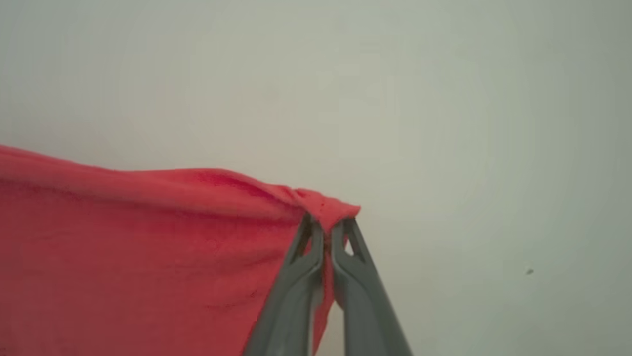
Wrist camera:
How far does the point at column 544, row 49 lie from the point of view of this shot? 232 mm
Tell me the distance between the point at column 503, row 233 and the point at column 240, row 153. 239 mm
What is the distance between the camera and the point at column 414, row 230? 271 mm
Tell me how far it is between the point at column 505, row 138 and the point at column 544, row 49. 71 mm
